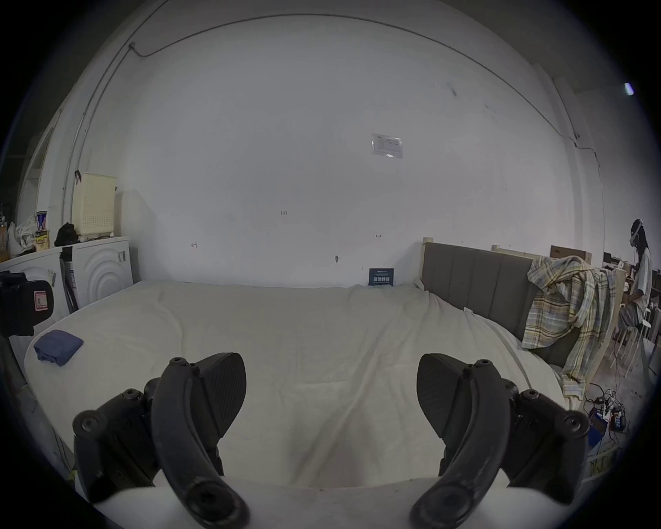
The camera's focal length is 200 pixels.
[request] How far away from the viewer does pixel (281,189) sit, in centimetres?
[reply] It's 114.4 cm away.
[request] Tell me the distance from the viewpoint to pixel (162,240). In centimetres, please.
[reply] It's roughly 110.3 cm from the lens.
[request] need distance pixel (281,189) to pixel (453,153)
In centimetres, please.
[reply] ~135.7 cm
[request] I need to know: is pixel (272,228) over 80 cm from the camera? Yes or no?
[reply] yes
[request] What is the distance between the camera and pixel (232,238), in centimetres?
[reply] Pixel (232,238) sits about 116.0 cm away.
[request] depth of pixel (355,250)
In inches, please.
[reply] I'd say 49.3 in.
